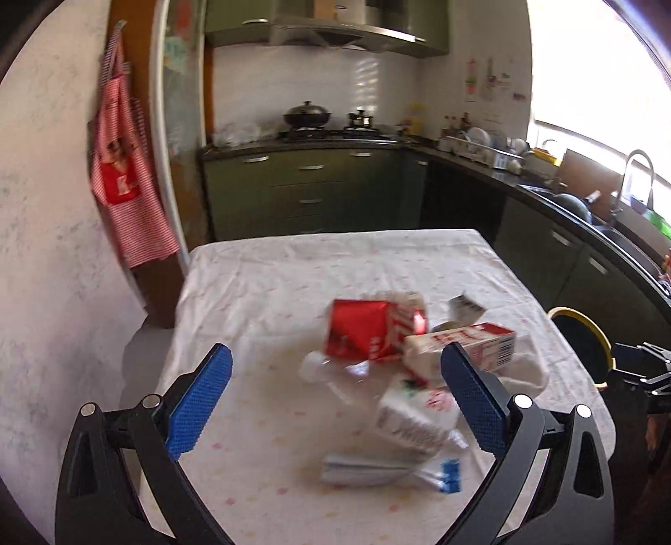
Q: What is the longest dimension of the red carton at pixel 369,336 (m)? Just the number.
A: 0.105
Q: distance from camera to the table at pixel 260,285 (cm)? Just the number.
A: 39.7
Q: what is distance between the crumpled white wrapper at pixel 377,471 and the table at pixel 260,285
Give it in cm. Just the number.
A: 31.4
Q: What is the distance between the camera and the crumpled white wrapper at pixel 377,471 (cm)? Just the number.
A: 16.0
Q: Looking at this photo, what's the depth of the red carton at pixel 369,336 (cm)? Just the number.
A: 25.5
